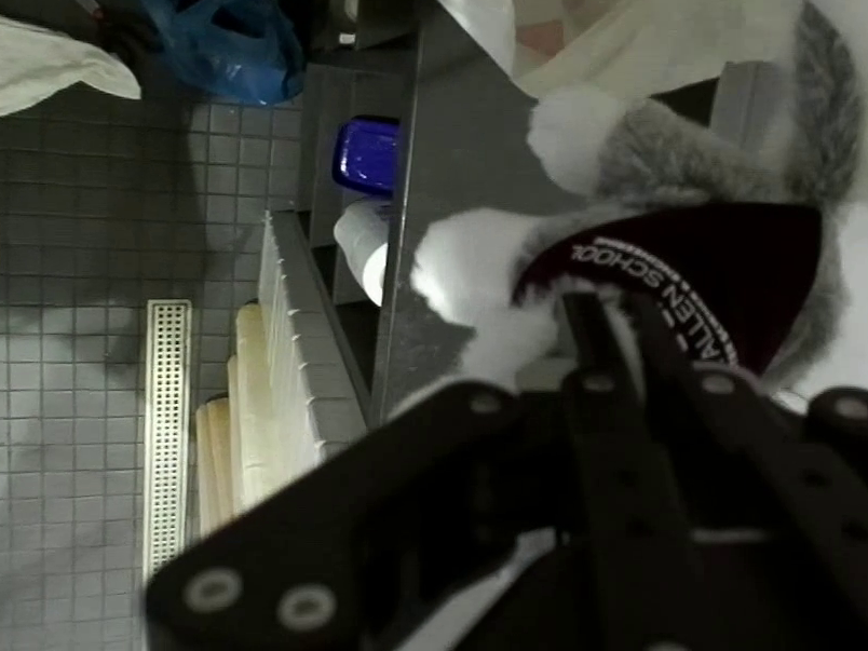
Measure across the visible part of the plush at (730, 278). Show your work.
True size ≈ 7.5 cm
Edge pixels: (625, 100), (791, 381)
Size in pixels = √((791 - 625)² + (381 - 100)²) = 326 px
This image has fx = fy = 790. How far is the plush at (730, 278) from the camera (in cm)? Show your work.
Distance = focal length × true size / size in pixels = 790 × 7.5 / 326 = 18.2 cm
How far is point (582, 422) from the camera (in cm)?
11.5
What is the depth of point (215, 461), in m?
1.20
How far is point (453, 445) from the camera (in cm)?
10.9
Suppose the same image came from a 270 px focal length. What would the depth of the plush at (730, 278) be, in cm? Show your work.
Distance = focal length × true size / size in pixels = 270 × 7.5 / 326 = 6.2 cm
